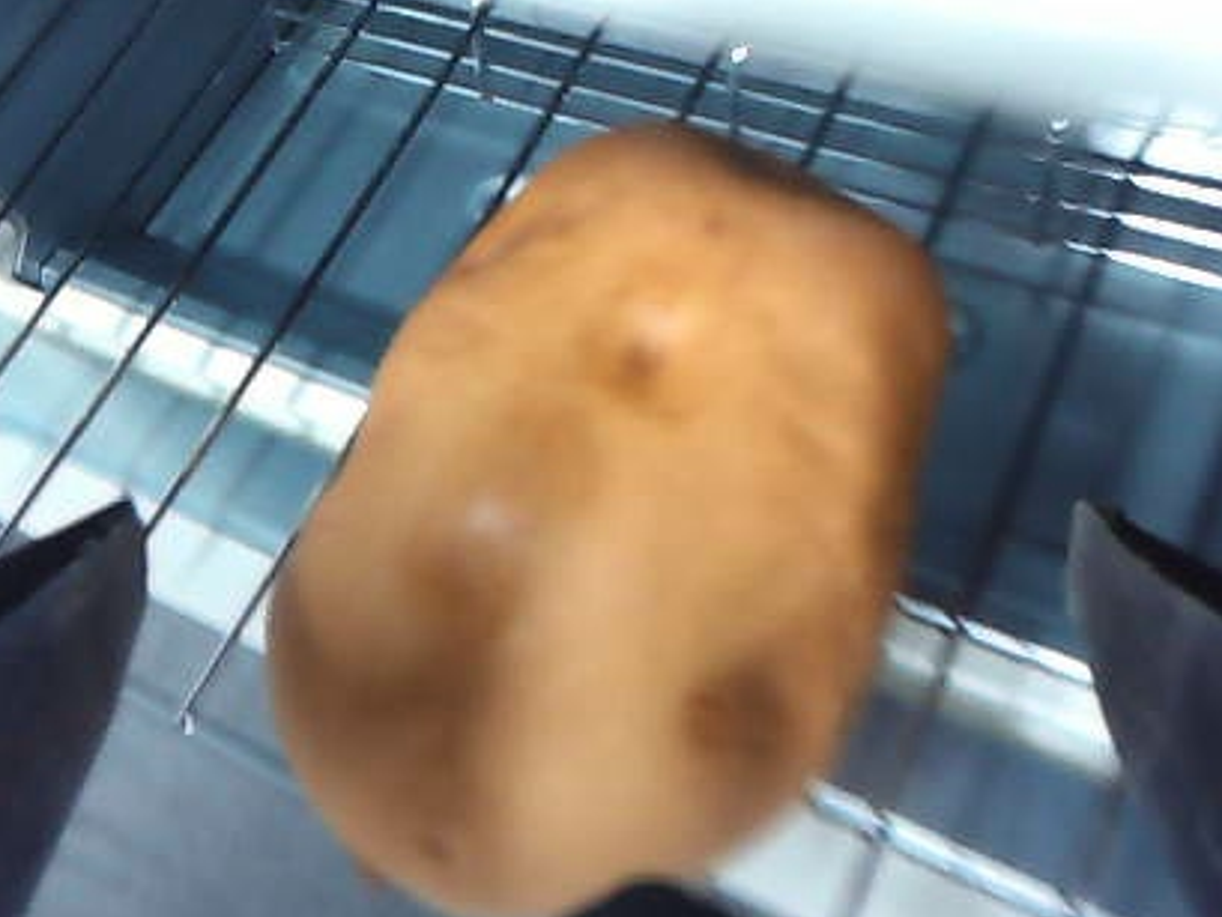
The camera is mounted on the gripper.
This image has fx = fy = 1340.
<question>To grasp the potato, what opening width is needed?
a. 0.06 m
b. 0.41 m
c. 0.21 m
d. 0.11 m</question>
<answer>a. 0.06 m</answer>
